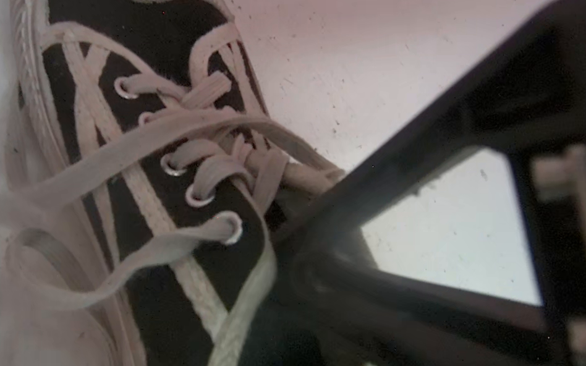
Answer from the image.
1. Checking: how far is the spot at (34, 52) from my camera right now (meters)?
0.132 m
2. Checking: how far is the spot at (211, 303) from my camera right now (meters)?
0.103 m
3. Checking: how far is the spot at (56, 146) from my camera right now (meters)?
0.129 m
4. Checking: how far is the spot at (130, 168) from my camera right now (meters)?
0.122 m
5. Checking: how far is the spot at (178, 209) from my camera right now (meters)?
0.118 m
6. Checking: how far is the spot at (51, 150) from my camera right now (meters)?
0.130 m
